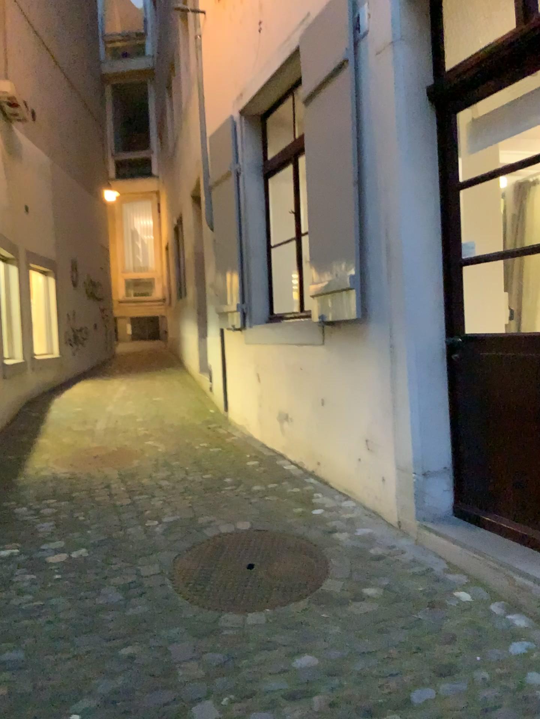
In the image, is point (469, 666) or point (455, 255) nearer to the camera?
point (469, 666)

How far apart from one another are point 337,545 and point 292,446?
1.44 meters

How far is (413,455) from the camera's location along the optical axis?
3035 mm

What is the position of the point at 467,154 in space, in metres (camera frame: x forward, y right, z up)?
(3.28, 1.09, 1.08)

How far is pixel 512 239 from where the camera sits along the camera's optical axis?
3.33m

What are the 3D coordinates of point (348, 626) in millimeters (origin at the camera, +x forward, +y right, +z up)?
(2285, 305, -1050)

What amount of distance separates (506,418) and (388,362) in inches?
24.4

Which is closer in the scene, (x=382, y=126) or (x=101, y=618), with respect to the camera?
(x=101, y=618)

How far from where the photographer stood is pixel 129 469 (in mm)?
4246

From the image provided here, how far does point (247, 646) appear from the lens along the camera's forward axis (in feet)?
7.19

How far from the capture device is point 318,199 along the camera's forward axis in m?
3.61

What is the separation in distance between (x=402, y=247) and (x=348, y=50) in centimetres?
114

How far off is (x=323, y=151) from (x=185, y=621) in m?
2.60

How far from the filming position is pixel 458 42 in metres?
3.39

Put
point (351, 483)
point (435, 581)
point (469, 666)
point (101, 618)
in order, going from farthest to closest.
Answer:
point (351, 483), point (435, 581), point (101, 618), point (469, 666)

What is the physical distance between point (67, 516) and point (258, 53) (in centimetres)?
363

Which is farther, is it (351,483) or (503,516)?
(351,483)

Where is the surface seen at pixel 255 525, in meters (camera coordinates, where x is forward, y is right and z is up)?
(3.23, -0.07, -0.94)

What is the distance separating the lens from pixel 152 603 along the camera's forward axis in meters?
2.50

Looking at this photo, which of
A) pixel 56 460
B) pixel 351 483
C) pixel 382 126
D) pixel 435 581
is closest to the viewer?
pixel 435 581

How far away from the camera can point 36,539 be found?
3148 mm

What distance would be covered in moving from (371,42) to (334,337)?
62.1 inches

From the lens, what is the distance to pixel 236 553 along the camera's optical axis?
115 inches
